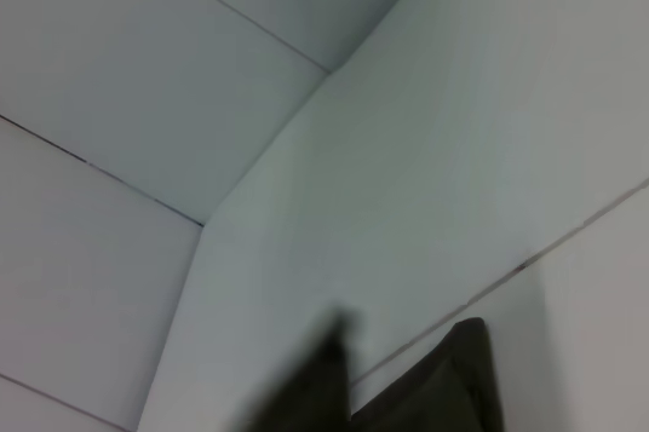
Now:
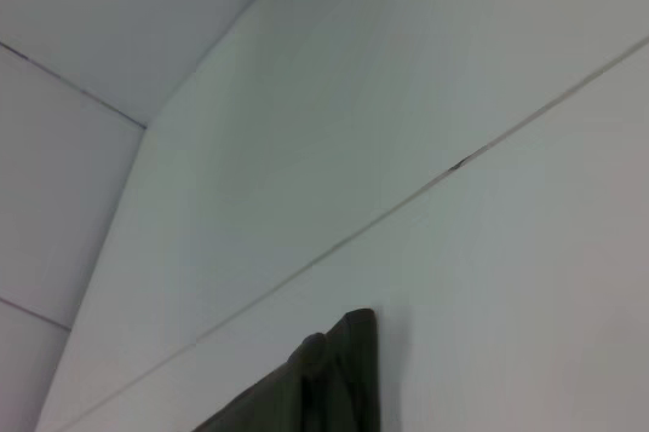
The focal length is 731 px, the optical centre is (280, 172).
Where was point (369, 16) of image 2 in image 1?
[422, 115]
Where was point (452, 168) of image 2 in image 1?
[518, 268]
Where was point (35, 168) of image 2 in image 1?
[99, 271]
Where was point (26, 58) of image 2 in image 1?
[90, 165]
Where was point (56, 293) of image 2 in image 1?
[120, 396]
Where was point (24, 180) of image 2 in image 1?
[89, 283]
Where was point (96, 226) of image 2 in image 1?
[157, 326]
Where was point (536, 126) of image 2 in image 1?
[601, 225]
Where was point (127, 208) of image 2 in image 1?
[188, 307]
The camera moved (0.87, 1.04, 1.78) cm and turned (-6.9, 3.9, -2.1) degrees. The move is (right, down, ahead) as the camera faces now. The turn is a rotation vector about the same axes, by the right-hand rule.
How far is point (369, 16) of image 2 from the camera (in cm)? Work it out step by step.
Match in image 1: (422, 115)
Lens distortion: small
Corrected for the turn = (422, 115) rotated by (6.9, -3.9, 2.1) degrees = (376, 31)
Shift in y = 31 − 16 = 15 px
Pixels from centre = 31 − 172 = -141 px
Depth = (focal length × move down − pixels from centre × move ahead) ÷ shift = (731 × 1.04 − (-141) × 1.78) ÷ 15 = (760.24 − (-250.98)) ÷ 15 = 1011.22 ÷ 15 = 67.4 cm
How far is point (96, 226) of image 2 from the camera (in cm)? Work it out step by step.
Match in image 1: (157, 326)
Lens distortion: small
Corrected for the turn = (157, 326) rotated by (6.9, -3.9, 2.1) degrees = (104, 232)
Shift in x = 104 − 96 = 8 px, too small to triangulate
Depth by eye ≈ 113.4 cm
